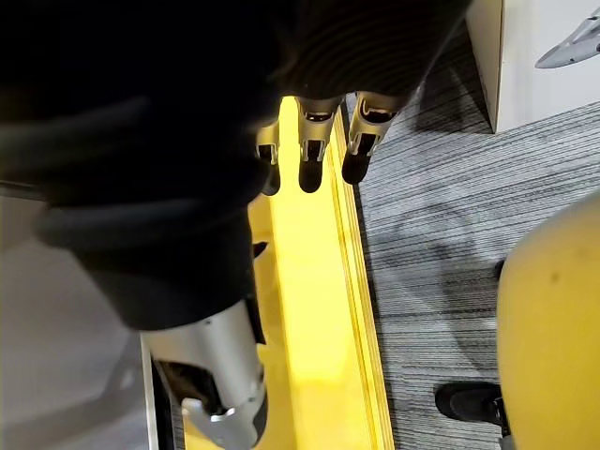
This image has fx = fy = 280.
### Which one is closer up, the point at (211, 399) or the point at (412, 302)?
The point at (211, 399).

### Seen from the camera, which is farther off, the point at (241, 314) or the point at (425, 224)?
The point at (425, 224).

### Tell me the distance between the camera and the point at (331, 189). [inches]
~17.7 inches.

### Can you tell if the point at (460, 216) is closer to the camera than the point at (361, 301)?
No.

